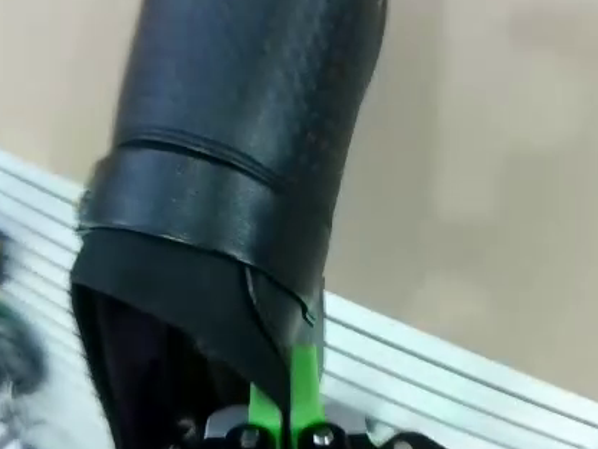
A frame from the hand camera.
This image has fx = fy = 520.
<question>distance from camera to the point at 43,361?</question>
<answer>approx. 64.3 centimeters</answer>
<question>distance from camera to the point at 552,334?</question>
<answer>approx. 26.3 centimeters</answer>
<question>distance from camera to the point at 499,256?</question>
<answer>approx. 25.8 centimeters</answer>
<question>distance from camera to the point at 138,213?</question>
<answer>approx. 10.7 centimeters</answer>
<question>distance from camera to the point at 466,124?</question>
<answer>approx. 24.0 centimeters</answer>
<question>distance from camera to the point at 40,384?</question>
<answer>approx. 66.0 centimeters</answer>
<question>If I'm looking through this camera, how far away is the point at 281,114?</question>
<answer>approx. 11.7 centimeters</answer>
